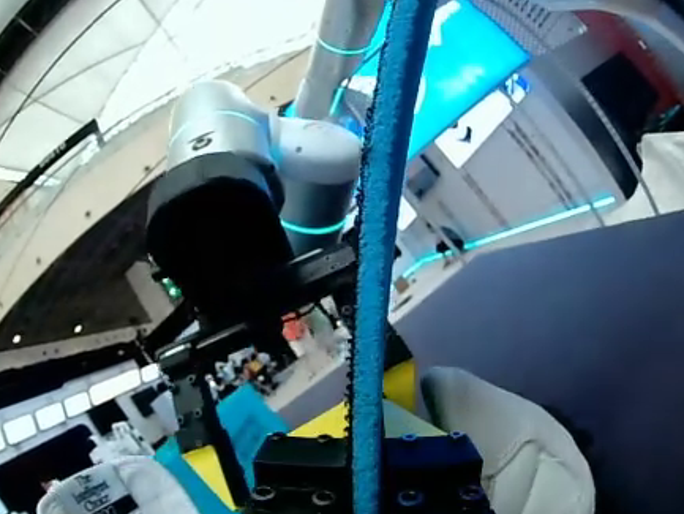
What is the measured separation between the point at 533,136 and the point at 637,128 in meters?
1.972

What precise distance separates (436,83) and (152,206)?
1423 millimetres

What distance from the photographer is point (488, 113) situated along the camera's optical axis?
3.345m

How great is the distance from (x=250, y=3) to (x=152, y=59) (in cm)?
203.1

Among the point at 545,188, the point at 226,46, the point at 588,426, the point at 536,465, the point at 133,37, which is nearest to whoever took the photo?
the point at 536,465

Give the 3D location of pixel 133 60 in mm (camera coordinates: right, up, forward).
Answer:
(-3844, 3570, 4418)

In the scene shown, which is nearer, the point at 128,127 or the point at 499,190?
the point at 499,190

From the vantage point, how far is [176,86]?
547.1 cm

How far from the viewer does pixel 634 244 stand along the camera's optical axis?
0.271 metres

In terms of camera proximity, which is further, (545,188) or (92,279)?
(92,279)

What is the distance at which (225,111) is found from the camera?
0.856 feet

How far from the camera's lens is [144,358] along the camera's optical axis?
657.4 cm

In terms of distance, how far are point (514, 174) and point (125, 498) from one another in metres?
4.307

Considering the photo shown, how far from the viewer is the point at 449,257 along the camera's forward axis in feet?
18.156

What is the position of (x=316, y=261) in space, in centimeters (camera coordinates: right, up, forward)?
(-1.4, -0.3, 18.5)

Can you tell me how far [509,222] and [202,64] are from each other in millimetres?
6064

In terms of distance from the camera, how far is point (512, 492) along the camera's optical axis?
6.8 centimetres

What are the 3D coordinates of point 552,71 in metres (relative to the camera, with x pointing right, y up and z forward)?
(1.076, 1.000, 1.308)

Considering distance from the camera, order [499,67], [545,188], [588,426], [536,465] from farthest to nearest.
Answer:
[545,188]
[499,67]
[588,426]
[536,465]

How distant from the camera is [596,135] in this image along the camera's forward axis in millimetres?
1298

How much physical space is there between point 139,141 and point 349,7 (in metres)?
7.044

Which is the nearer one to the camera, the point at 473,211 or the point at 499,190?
the point at 499,190

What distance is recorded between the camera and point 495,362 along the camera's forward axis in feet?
1.056
